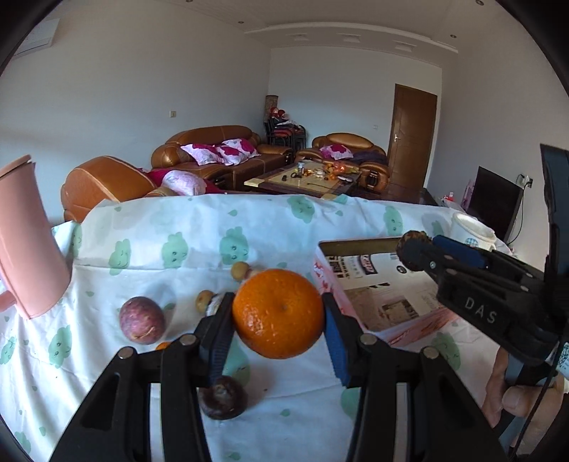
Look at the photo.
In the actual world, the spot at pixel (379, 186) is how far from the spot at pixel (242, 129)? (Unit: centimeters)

238.5 cm.

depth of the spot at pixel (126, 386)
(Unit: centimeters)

4.5 cm.

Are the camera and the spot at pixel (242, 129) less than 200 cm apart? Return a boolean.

False

